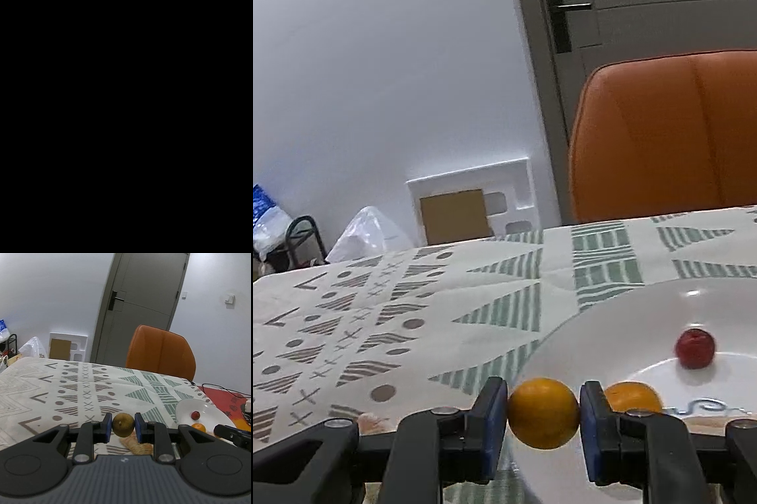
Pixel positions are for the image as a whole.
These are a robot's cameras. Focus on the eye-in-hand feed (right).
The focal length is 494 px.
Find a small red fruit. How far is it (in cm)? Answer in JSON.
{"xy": [695, 348], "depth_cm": 28.1}
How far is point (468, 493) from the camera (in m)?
0.235
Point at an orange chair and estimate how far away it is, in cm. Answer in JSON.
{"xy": [714, 134], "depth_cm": 73.6}
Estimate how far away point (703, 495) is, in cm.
6.5
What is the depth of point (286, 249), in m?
1.796
